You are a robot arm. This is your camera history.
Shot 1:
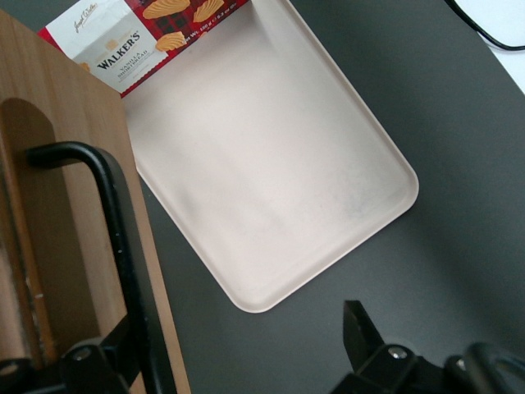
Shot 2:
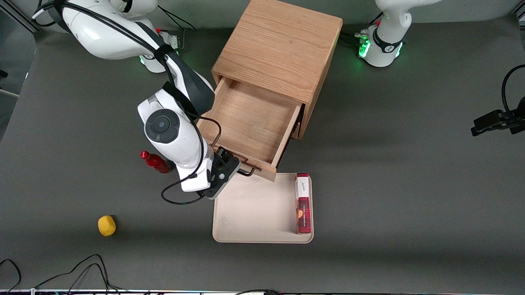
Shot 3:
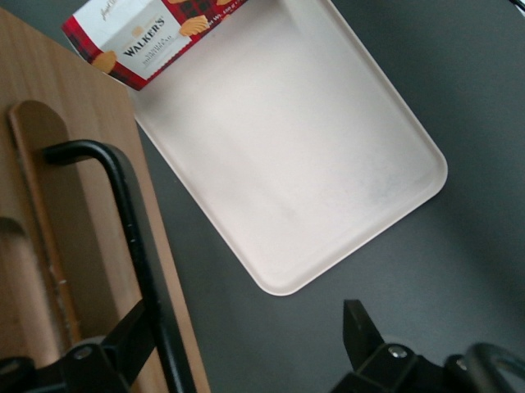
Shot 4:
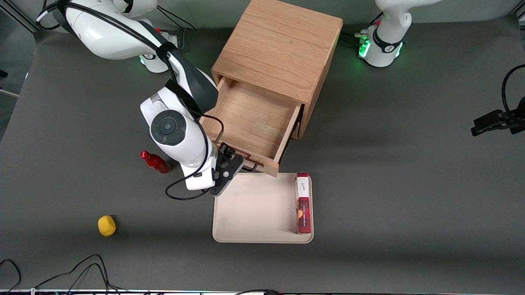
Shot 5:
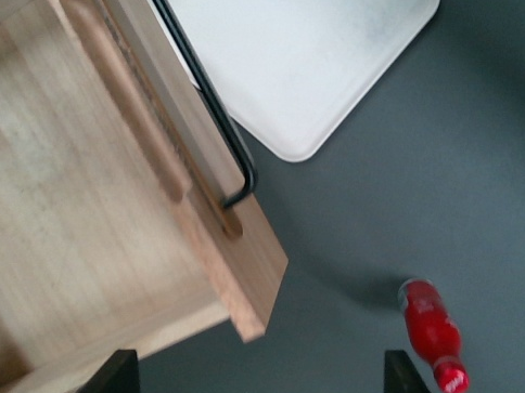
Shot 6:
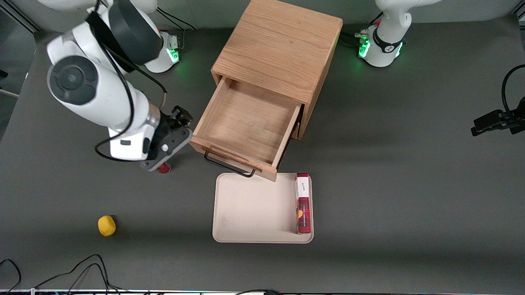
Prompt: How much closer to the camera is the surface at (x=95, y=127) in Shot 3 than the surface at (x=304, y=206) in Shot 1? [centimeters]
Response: 19.3

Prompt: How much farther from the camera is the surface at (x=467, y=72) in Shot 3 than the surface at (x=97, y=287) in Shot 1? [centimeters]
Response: 21.0

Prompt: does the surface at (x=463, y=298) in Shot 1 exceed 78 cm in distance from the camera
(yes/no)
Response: no

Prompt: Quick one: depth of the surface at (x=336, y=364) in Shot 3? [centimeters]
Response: 40.1

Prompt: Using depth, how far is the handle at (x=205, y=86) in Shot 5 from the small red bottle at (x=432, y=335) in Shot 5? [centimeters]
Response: 33.9

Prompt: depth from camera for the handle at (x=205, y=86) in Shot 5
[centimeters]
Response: 24.5

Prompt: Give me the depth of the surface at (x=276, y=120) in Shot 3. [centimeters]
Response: 38.3

